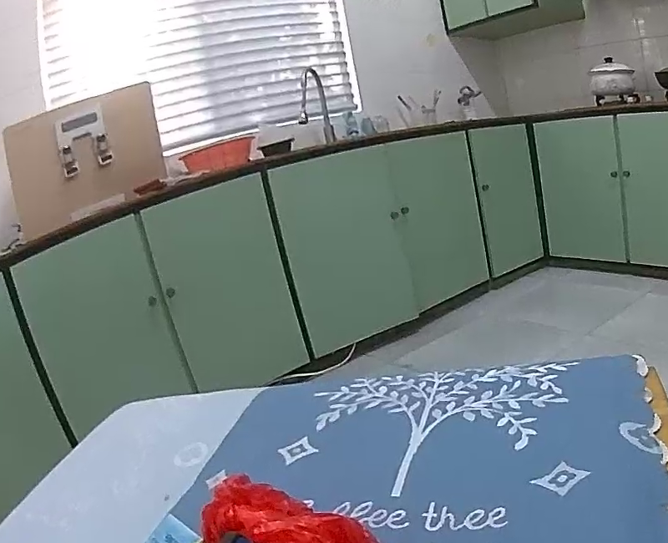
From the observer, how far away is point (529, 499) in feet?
0.769

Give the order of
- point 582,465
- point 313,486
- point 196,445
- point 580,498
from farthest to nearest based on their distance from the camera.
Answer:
point 196,445 → point 313,486 → point 582,465 → point 580,498

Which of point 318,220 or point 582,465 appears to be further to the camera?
point 318,220

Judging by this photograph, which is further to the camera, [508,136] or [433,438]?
[508,136]

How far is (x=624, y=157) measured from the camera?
1.941m

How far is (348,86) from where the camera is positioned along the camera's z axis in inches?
97.12

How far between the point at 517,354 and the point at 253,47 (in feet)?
5.805

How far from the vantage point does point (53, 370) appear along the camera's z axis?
53.77 inches

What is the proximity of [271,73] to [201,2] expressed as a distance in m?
0.497

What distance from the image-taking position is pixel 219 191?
1.621 m

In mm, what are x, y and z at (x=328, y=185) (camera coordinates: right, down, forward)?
(-28, -307, 1817)

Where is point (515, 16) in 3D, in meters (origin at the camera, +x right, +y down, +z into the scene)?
(0.853, -1.421, 2.407)

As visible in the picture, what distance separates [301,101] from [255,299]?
110.7cm

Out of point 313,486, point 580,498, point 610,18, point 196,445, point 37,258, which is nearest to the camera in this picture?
point 580,498

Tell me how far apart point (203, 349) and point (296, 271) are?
41.2 centimetres

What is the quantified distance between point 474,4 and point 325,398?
2.729 metres

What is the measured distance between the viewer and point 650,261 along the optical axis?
1.960 m

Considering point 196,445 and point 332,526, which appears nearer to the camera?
point 332,526

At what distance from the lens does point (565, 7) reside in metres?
2.300

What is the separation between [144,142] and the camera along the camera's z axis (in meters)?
1.688

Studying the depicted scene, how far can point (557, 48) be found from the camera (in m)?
2.601

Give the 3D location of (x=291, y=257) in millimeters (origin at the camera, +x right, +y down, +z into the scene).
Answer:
(-145, -50, 1762)

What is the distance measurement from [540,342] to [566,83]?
1.798 m
